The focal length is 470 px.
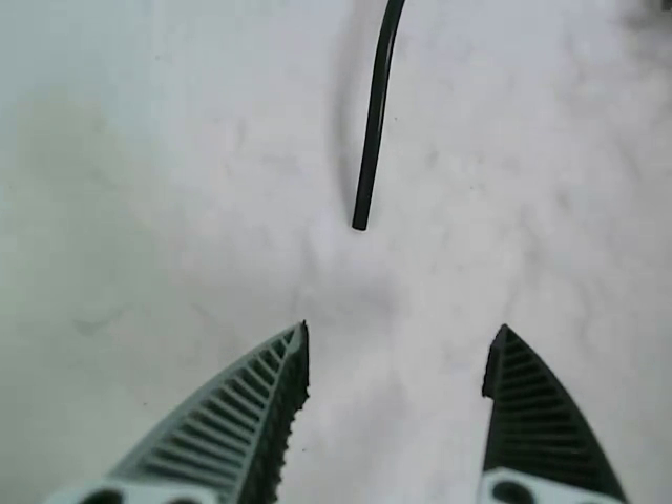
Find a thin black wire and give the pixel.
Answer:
(370, 126)

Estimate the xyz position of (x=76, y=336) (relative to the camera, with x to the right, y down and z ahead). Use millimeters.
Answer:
(-91, 30, 166)

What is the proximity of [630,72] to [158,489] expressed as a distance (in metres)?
0.181

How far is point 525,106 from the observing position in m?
0.162

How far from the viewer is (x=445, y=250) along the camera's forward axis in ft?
0.521

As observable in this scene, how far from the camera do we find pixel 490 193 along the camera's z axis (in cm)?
16.0

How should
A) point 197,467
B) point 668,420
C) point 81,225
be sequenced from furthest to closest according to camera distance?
1. point 81,225
2. point 668,420
3. point 197,467

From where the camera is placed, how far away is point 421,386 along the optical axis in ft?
0.508

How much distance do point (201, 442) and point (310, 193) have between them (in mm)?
97

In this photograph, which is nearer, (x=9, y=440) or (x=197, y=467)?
(x=197, y=467)

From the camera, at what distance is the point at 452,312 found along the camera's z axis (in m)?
0.157

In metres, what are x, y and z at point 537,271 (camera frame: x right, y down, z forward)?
(0.065, 0.007, 0.155)

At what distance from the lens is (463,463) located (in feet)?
0.497

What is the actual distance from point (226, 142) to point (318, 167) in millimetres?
35

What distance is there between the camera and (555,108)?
161mm

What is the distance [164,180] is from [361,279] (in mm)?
79

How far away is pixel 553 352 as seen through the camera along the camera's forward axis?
0.152 m

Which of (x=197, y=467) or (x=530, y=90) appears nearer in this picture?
(x=197, y=467)
